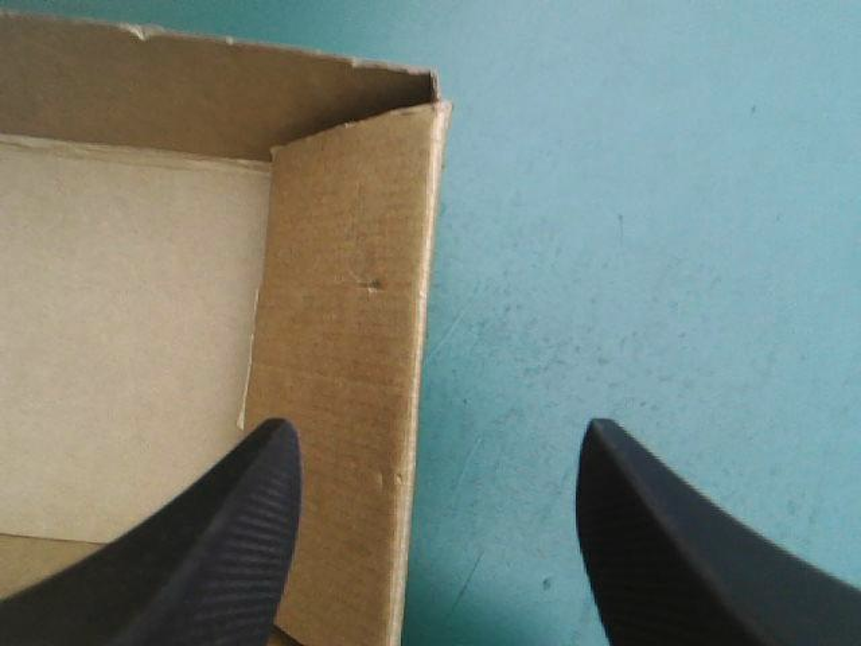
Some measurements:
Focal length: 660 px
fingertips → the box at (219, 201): 213mm
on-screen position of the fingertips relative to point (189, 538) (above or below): above
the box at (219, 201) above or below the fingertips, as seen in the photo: above
